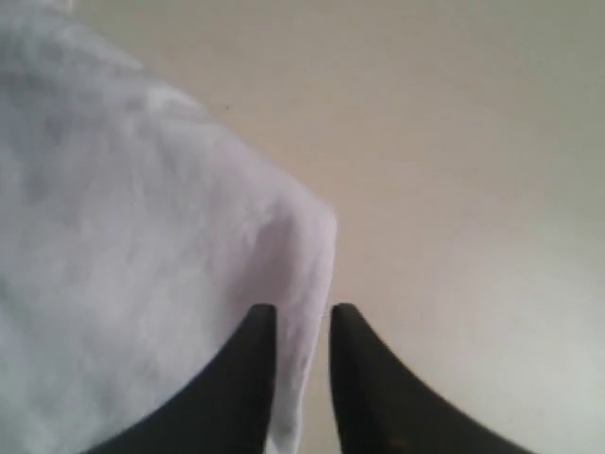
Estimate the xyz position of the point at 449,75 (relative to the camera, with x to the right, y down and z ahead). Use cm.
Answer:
(6.4, -5.8, 20.1)

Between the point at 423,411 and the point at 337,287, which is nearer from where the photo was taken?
the point at 423,411

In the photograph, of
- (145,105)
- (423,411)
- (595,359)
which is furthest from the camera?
(595,359)

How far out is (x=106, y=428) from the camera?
0.174 meters

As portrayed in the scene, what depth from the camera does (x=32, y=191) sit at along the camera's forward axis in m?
0.160

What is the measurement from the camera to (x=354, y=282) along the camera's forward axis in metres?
0.198

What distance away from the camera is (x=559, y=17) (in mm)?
213

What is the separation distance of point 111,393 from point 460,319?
15.1cm

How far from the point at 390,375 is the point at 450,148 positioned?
143 mm

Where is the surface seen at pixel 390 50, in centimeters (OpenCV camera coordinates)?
(3.7, -6.6, 19.3)

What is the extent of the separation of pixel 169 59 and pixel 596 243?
0.710ft

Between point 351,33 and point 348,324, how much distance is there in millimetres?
128

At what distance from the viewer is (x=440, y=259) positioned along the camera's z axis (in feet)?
0.687

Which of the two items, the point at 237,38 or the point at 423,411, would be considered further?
the point at 237,38

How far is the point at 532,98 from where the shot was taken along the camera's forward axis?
21.4 centimetres

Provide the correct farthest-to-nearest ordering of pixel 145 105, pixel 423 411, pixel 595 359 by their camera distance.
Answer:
pixel 595 359 > pixel 145 105 > pixel 423 411

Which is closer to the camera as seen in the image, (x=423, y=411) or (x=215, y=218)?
(x=423, y=411)

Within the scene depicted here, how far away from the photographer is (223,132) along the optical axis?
177mm

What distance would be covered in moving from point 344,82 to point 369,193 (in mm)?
46

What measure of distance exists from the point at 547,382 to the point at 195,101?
0.701ft

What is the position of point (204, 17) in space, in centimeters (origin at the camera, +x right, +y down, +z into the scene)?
(-3.5, -7.0, 17.1)

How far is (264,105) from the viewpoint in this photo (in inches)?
7.11

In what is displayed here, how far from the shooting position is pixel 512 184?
0.710ft
